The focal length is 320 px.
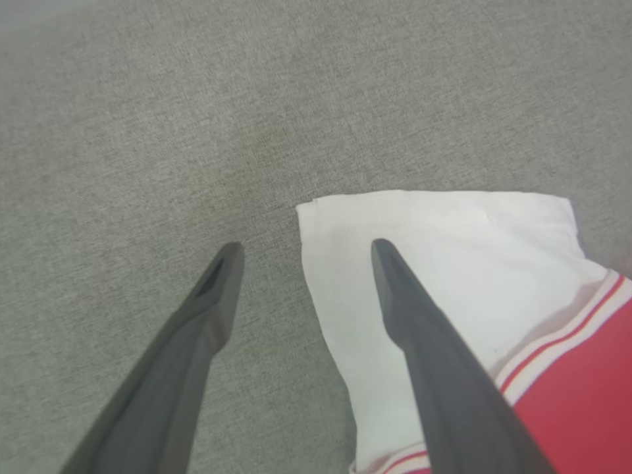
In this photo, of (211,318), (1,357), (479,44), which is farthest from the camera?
(479,44)

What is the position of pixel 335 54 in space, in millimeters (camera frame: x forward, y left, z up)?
(169, -11, 98)

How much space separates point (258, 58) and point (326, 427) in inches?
7.42

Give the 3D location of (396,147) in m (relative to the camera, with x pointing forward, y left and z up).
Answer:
(0.163, -0.042, 0.046)

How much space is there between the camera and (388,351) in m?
0.155

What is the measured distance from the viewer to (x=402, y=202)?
158mm

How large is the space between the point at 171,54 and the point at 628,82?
26.1cm

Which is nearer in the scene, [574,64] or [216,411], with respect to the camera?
[216,411]

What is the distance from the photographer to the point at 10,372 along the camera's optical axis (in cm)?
14.9

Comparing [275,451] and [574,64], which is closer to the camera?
[275,451]

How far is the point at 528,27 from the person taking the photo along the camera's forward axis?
17.5cm

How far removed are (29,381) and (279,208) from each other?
5.59 inches

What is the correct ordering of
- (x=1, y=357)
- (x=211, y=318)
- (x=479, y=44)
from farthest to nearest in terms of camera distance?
(x=479, y=44), (x=1, y=357), (x=211, y=318)

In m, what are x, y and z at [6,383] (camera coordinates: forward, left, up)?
(0.148, 0.145, -0.069)

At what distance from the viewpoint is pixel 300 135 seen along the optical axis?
162 mm

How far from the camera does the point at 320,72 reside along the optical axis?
6.57 inches

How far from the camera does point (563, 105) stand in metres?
0.169

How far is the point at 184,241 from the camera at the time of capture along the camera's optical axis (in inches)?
6.14

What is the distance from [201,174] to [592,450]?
0.806 feet

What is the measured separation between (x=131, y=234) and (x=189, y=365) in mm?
110

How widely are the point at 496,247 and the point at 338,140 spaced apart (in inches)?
3.74

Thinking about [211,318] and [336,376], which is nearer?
[211,318]

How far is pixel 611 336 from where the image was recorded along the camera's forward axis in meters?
0.158
